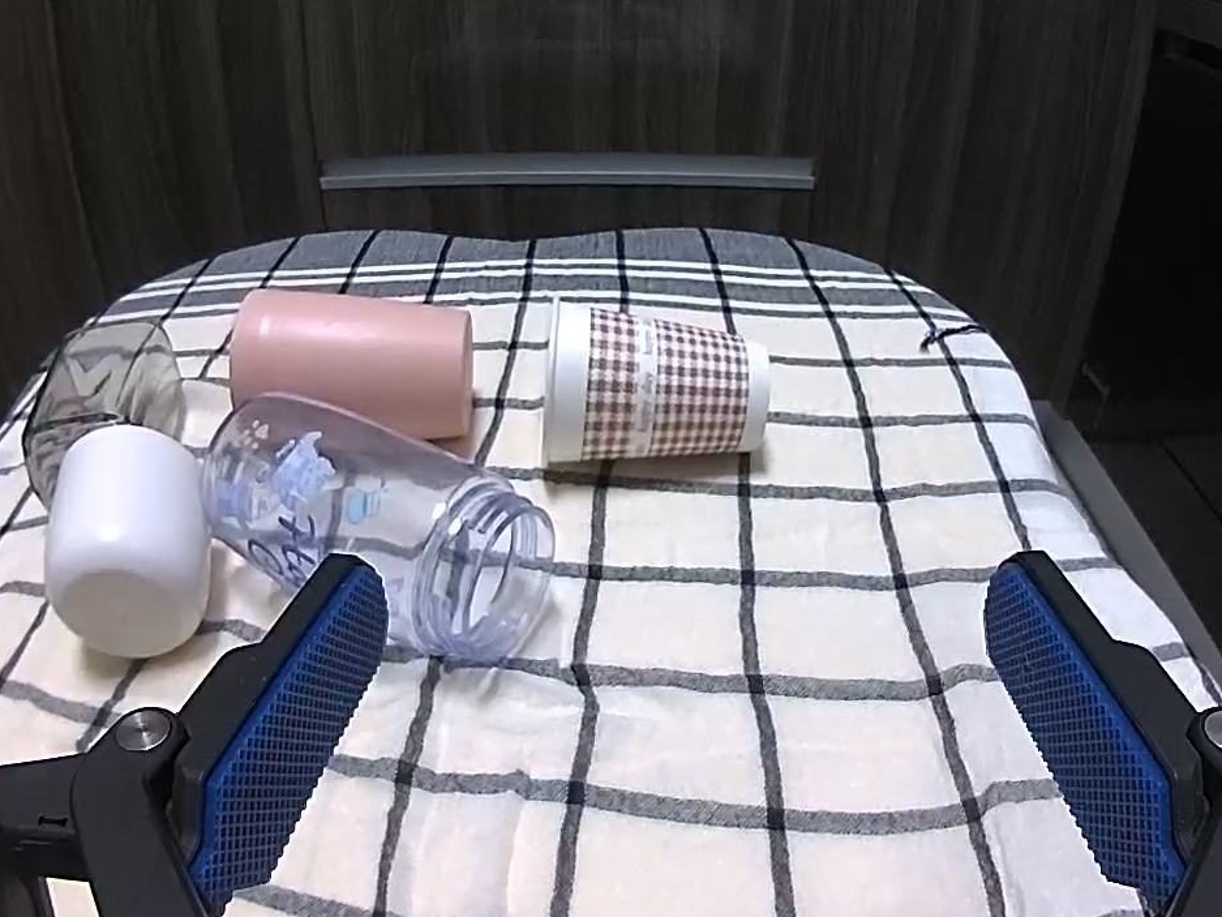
**Question:** What's your best estimate of how long the paper cup at x=633, y=382 is, in mm?
**Answer:** 95 mm

**Question:** Between the plain white cup at x=125, y=548 and the pink cup at x=386, y=359, which is nearer the lens?
**Answer:** the plain white cup

**Question:** Is the paper cup at x=633, y=382's width bigger than 24 mm? True or false?
**Answer:** true

**Question:** Guess how far the checked cloth at x=741, y=855 is from the lens. (Unit: mm)
**Answer:** 199 mm

**Question:** Roughly how far is the checked cloth at x=741, y=855 from the plain white cup at x=125, y=548 in the actual scene, in mm?
**Answer:** 218 mm

